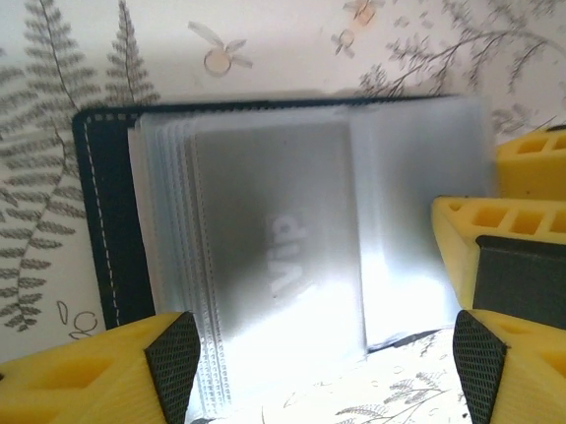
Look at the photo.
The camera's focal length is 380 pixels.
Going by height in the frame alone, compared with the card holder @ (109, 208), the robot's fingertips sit lower.
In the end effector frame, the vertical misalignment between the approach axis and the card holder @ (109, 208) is 2 centimetres up.
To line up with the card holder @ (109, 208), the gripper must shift left.
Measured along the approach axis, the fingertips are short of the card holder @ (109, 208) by 3 centimetres.
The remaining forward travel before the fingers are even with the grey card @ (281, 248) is 4 centimetres.
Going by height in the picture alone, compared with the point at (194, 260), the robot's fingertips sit lower.
